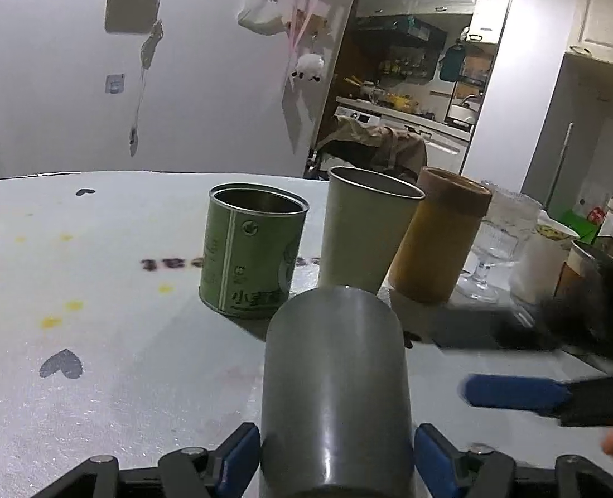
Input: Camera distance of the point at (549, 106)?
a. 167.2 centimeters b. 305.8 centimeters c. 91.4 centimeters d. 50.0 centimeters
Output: a
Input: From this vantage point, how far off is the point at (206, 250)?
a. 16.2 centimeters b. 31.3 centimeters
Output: b
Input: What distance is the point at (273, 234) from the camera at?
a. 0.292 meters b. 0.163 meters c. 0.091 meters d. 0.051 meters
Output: a
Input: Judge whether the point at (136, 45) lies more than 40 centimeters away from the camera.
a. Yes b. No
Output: a
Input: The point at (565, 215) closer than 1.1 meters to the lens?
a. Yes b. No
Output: b
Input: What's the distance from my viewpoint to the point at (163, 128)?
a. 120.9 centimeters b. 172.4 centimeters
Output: a
